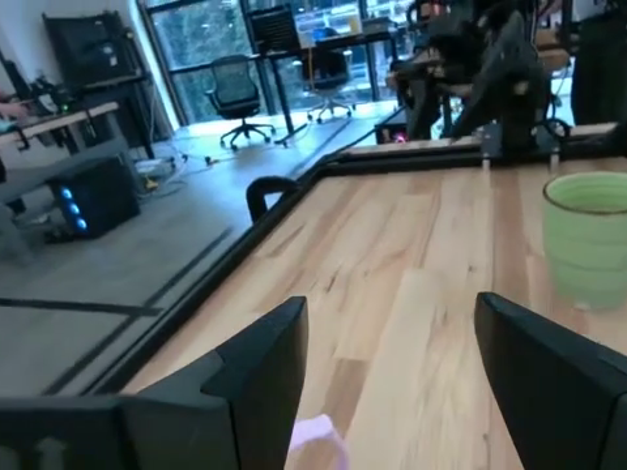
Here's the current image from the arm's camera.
The range from the camera to pixel (196, 140) is 5.35m.
The depth of the green mug seen at (601, 235) is 0.30m.
The camera sees pixel (221, 97) at a depth of 4.85m.
Looking at pixel (4, 229) and pixel (291, 285), what sits nearer the lens is pixel (291, 285).
The distance between the lens and pixel (115, 28) is 4.04m.
Along the camera's viewing axis, pixel (502, 304) is 0.09m out.
From where the picture was taken, pixel (257, 210) is about 0.77m away.
